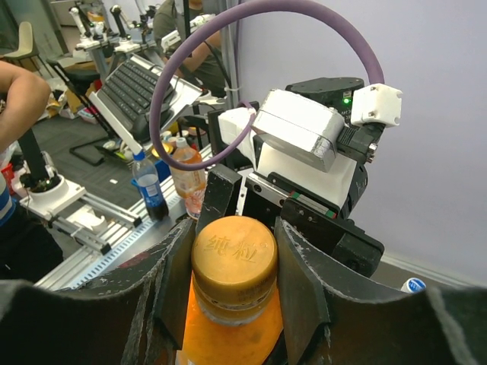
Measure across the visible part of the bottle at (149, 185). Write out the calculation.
Physical span ≈ 5.6 cm
Endpoints: (139, 190), (158, 182)
Span in pixels = √((158 - 139)² + (190 - 182)²) = 21 px
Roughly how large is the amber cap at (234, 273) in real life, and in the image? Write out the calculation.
Physical span ≈ 4.1 cm
Endpoints: (234, 216), (234, 310)
Span in pixels = 310 - 216 = 94 px
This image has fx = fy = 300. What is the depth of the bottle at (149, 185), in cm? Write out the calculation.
Depth = focal length · physical span / span in pixels = 300 · 5.6 / 21 = 80.0 cm
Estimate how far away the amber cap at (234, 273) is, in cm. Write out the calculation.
Depth = focal length · physical span / span in pixels = 300 · 4.1 / 94 = 13.1 cm
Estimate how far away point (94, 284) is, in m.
0.07
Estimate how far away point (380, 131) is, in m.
0.14
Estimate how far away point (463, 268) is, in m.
0.72
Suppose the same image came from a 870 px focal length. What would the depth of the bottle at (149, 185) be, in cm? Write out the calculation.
Depth = focal length · physical span / span in pixels = 870 · 5.6 / 21 = 232.0 cm
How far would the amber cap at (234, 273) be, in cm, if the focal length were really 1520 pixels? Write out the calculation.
Depth = focal length · physical span / span in pixels = 1520 · 4.1 / 94 = 66.3 cm
